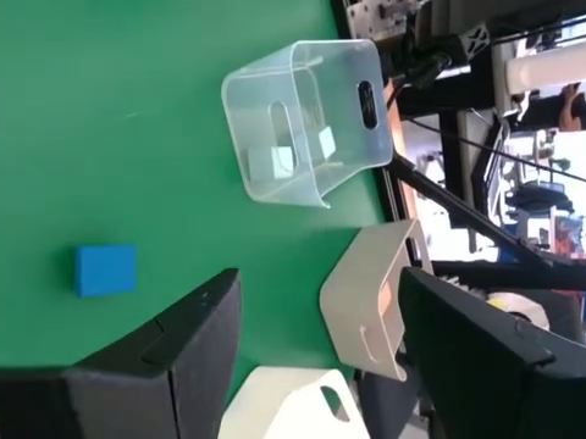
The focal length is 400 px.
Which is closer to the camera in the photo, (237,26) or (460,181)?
(237,26)

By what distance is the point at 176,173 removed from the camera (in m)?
0.302

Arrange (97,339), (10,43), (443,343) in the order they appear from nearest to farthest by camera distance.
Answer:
1. (443,343)
2. (10,43)
3. (97,339)

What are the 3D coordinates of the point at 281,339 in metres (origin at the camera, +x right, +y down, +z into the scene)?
(-0.012, 0.125, 0.410)

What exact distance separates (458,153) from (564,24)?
0.482 meters

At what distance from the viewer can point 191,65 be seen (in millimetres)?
317

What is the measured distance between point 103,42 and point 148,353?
0.844 ft

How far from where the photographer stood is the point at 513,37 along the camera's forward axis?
552mm

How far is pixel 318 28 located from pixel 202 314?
48.3cm

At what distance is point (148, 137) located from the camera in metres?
0.282

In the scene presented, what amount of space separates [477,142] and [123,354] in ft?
3.848

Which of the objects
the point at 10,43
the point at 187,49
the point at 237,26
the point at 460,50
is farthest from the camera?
the point at 460,50

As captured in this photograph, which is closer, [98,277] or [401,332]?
[98,277]

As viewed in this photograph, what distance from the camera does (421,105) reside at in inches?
42.23

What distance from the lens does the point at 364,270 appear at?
0.473 m

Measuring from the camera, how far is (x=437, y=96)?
1044 millimetres

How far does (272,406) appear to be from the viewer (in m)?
0.320

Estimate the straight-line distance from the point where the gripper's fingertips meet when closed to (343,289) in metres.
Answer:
0.360

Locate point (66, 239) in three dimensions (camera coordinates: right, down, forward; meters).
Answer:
(-0.136, 0.012, 0.233)

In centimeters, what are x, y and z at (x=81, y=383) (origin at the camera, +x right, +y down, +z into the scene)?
(-2.0, 1.6, 3.7)

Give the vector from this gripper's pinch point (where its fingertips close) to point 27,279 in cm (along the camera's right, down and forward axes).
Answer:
(-15.5, 1.4, 10.5)

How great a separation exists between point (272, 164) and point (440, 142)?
75.7 centimetres

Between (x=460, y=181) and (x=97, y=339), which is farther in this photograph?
(x=460, y=181)

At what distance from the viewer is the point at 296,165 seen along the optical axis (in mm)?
326

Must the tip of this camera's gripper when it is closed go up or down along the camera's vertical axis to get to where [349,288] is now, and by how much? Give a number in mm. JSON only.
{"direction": "down", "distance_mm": 59}

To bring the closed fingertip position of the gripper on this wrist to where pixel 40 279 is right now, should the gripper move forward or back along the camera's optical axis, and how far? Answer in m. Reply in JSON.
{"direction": "forward", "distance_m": 0.111}

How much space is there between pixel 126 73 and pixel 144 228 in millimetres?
108
